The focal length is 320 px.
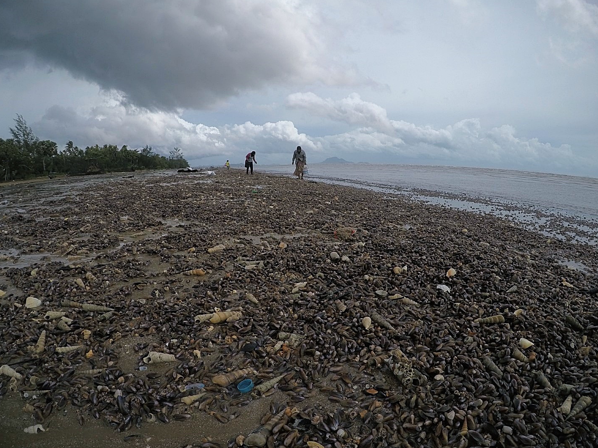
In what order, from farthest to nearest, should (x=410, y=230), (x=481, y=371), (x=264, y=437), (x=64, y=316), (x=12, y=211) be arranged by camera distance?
1. (x=12, y=211)
2. (x=410, y=230)
3. (x=64, y=316)
4. (x=481, y=371)
5. (x=264, y=437)

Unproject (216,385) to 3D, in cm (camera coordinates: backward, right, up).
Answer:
(-387, -99, -193)

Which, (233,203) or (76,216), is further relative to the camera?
(233,203)

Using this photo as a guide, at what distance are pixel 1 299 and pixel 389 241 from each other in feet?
28.3

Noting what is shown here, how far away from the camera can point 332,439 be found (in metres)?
3.21

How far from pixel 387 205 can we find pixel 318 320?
12.4 meters

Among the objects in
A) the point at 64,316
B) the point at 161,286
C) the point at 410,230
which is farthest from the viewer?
the point at 410,230

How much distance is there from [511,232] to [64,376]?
44.2 feet

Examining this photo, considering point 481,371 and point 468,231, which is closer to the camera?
point 481,371

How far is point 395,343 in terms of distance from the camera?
4.65 m

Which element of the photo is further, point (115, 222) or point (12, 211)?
point (12, 211)

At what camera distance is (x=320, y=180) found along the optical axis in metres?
36.7

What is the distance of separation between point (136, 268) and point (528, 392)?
720 cm

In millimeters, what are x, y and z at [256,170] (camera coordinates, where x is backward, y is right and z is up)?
(-61569, -8122, 10191)

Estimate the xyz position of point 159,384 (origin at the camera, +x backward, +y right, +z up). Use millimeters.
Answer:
(-3856, -1659, -1909)

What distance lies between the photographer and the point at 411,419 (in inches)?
136

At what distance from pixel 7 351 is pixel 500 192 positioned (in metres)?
31.7

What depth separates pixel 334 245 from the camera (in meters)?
9.03

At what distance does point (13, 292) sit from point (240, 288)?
13.9 ft

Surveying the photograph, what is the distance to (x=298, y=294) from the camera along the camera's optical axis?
5.99 meters

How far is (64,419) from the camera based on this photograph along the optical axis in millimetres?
3376

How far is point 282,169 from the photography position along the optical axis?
71845 mm

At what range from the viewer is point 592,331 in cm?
498
